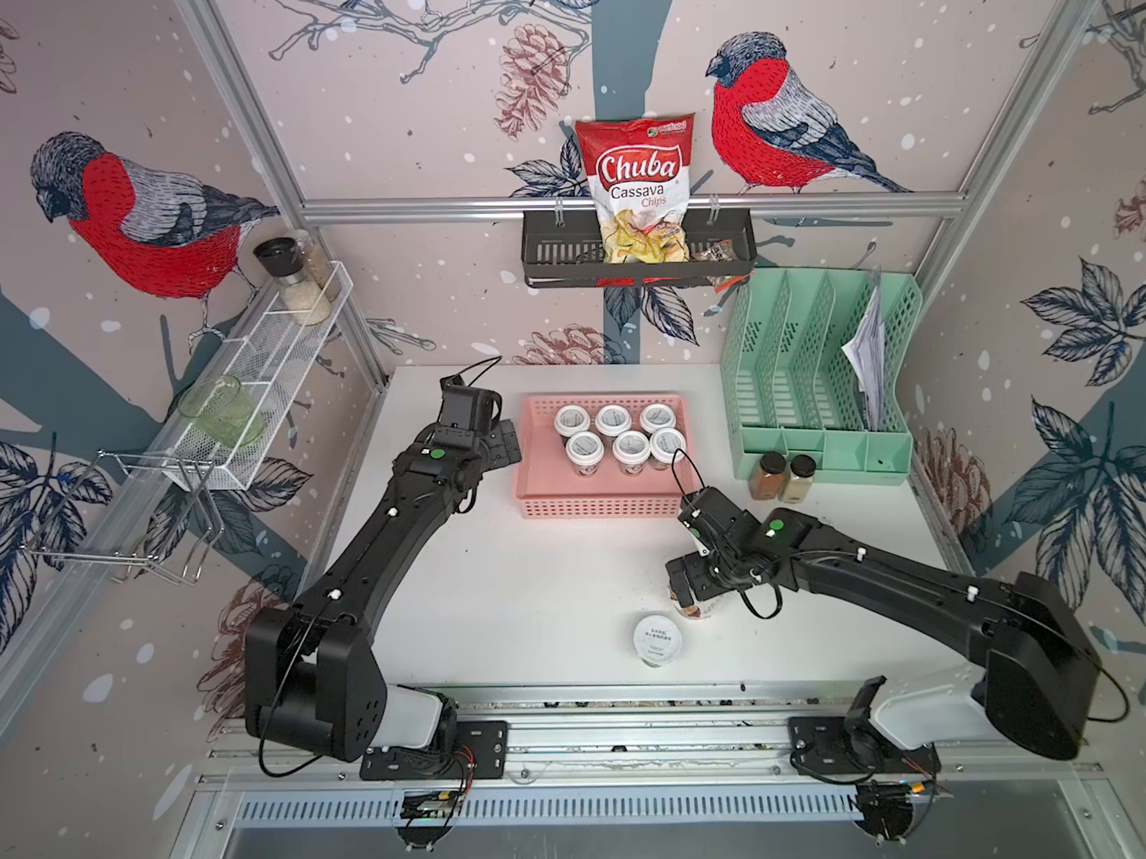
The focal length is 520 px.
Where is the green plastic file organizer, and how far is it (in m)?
(791, 388), 1.198 m
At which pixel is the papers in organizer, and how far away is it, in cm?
(865, 347), 90.8 cm
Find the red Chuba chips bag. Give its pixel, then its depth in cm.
(643, 215), 85.9 cm
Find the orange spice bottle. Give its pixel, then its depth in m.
(769, 482), 0.959 m
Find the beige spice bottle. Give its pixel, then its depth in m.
(796, 486), 0.964 m
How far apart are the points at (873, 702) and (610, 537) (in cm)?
47.4
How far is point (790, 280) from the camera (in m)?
1.061
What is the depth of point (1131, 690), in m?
0.690
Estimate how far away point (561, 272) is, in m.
0.935
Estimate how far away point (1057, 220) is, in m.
0.770
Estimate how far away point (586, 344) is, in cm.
123.9
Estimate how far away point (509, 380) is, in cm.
122.9
